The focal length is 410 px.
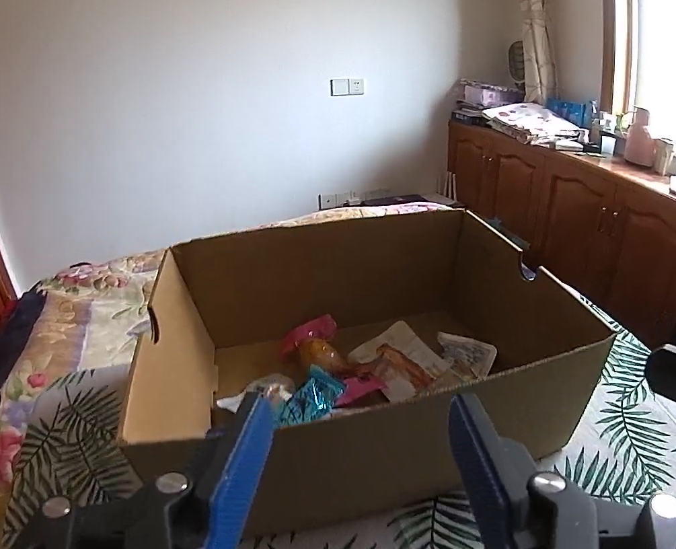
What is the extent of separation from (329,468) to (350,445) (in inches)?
0.87

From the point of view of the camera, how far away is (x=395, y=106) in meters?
2.040

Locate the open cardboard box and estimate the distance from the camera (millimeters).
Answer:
(366,442), 202 millimeters

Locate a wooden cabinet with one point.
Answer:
(601, 227)

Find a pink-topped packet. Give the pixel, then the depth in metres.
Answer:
(315, 344), 0.371 metres

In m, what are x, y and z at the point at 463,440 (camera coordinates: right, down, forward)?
(0.032, 0.043, 0.097)

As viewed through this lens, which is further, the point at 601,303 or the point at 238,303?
the point at 601,303

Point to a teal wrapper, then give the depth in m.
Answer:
[315, 398], 0.304 m

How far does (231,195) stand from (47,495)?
6.154 feet

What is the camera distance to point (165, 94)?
1677mm

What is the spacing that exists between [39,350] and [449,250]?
33.53 inches

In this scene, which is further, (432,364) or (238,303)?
(238,303)

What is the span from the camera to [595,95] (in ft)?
5.058

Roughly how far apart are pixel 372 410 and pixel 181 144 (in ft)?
6.303

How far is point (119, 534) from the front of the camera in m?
0.062

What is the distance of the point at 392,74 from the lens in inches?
76.86

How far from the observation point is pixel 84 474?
0.906 ft

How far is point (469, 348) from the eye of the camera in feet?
1.250

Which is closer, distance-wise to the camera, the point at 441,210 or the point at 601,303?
the point at 441,210

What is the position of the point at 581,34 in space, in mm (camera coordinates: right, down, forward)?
(1137, -1176, 1483)

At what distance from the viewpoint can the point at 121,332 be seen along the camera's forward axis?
87.3 centimetres
